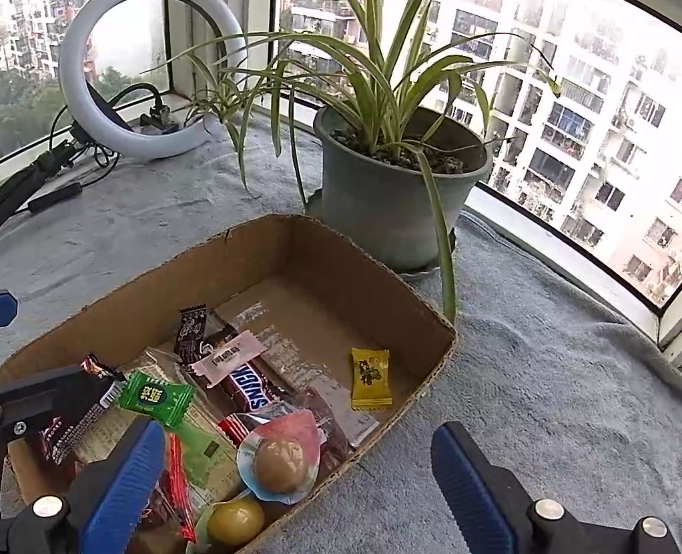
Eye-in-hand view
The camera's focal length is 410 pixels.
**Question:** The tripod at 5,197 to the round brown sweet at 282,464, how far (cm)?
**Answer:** about 40.5 cm

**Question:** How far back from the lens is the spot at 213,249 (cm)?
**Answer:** about 28.6 cm

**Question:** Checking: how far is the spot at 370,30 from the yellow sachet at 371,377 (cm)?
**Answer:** about 26.5 cm

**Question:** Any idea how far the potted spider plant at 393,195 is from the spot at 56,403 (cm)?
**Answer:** about 25.6 cm

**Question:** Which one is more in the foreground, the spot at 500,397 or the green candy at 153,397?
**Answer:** the green candy at 153,397

